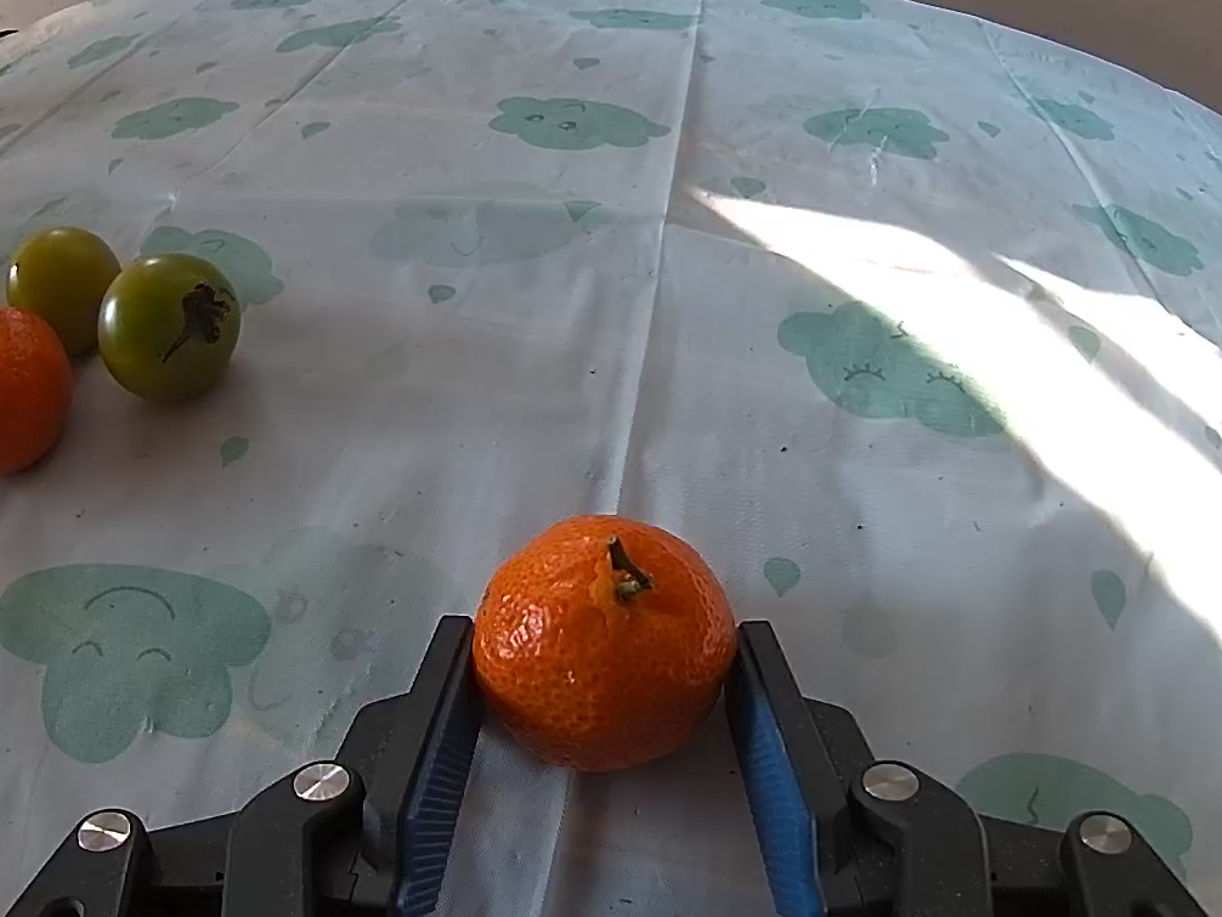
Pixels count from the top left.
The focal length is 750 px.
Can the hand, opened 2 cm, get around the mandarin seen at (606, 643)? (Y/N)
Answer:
N
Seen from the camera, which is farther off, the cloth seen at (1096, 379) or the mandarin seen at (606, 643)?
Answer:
The cloth
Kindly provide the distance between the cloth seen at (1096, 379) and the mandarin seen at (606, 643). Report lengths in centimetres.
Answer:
16.7 cm
